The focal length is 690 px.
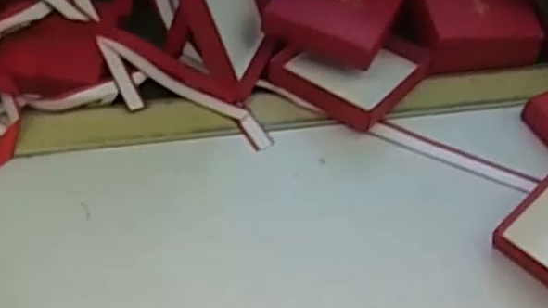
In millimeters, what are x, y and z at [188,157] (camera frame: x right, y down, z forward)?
(-61, 2, 493)

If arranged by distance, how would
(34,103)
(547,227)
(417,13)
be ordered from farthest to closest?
(417,13), (34,103), (547,227)

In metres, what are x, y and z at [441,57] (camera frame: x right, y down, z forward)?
(0.130, -0.074, 0.543)

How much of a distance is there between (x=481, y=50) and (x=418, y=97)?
0.060m

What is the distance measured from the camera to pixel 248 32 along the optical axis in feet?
1.862

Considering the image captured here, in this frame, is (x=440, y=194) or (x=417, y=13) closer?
(x=440, y=194)

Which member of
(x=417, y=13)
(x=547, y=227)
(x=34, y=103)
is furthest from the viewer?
(x=417, y=13)

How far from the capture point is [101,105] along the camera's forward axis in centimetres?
51.0

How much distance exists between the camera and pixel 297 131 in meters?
0.509

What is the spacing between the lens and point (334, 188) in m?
0.481

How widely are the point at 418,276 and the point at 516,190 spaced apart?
96mm

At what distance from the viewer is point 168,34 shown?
0.571 meters

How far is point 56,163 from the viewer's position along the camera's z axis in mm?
480

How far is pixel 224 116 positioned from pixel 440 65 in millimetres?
176

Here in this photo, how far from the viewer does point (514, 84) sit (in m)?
0.547

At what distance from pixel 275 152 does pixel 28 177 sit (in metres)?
0.174

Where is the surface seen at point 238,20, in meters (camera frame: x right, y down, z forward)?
(-0.028, -0.105, 0.550)

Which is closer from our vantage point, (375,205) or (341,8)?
(375,205)

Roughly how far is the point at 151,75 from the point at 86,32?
2.47 inches

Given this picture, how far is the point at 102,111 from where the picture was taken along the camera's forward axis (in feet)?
1.666

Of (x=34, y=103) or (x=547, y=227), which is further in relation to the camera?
(x=34, y=103)

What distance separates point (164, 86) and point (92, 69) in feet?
0.183

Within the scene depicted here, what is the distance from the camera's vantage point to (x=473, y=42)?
0.535m
